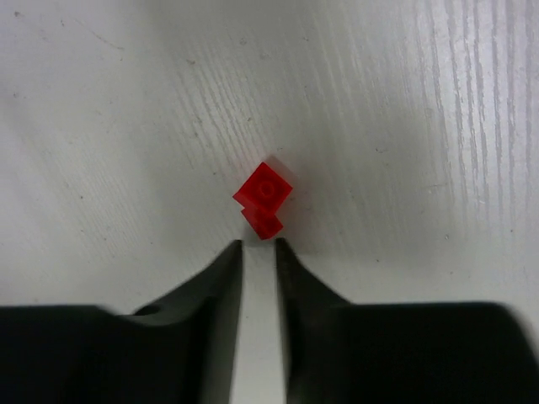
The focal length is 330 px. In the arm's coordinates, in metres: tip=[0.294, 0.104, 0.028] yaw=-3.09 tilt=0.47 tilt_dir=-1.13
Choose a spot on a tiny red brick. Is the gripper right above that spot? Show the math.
Tiny red brick: at (264, 191)
Spot straight below the gripper: (261, 241)
Offset right in the picture ≈ 0.003 m
Offset up in the picture ≈ 0.028 m
Picture right, in the arm's axes = (cos(yaw), sin(yaw)) = (cos(-3.09), sin(-3.09)) = (-0.999, -0.052)
Picture up, in the arm's axes = (-sin(yaw), cos(yaw)) = (0.052, -0.999)
Move = offset right × picture right + offset up × picture up = 0.003 × (-0.999, -0.052) + 0.028 × (0.052, -0.999) = (-0.002, -0.028) m
Goal = tip + move = (0.294, 0.104) + (-0.002, -0.028) = (0.292, 0.076) m
Distance to move = √((-0.002)² + (-0.028)²) = 0.028 m
Lined up (within 0.02 m)? 0.028 ≥ 0.02, so no
